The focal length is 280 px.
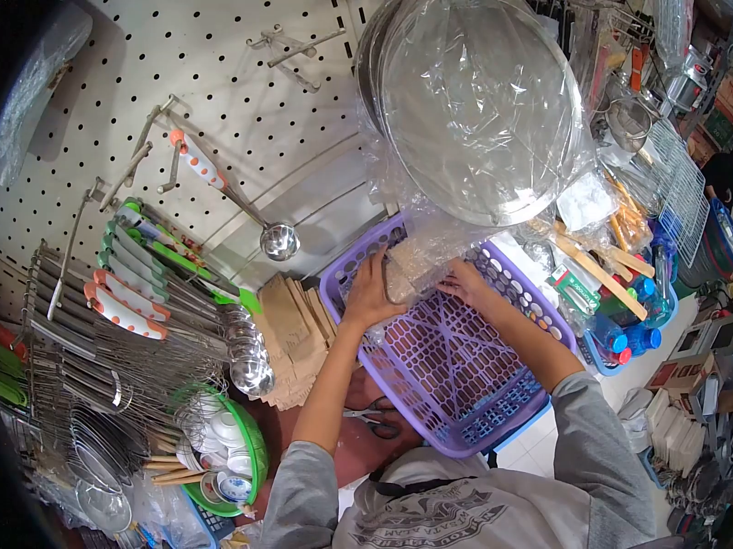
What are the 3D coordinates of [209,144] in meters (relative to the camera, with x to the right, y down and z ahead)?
(-0.176, -0.139, 0.249)

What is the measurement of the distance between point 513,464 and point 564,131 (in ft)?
4.568

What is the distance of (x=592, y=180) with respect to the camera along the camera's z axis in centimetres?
52.0

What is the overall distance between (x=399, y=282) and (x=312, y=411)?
30.1 centimetres

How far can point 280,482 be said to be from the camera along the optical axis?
0.913 ft

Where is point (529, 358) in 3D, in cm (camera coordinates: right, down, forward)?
(25.1, 13.3, 37.3)

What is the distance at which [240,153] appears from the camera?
0.929ft

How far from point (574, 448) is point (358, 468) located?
18.36 inches

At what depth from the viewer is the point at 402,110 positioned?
236 millimetres

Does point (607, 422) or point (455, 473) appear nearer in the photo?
point (607, 422)

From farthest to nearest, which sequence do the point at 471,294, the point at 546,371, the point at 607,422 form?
the point at 471,294
the point at 546,371
the point at 607,422

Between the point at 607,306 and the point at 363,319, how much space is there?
738 mm

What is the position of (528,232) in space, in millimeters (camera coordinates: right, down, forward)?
(373, -101, 574)

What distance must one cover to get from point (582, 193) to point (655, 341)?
42.4 centimetres

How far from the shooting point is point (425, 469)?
1.337 feet

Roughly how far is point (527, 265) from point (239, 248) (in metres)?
0.591

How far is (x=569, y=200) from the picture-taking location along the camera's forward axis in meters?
0.515

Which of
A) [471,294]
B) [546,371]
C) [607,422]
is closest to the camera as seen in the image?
[607,422]

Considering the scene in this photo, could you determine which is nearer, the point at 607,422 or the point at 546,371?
the point at 607,422

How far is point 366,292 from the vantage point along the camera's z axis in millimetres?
510

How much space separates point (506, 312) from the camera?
16.54 inches

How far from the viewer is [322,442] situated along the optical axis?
35.9 cm

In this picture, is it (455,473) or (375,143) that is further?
(455,473)
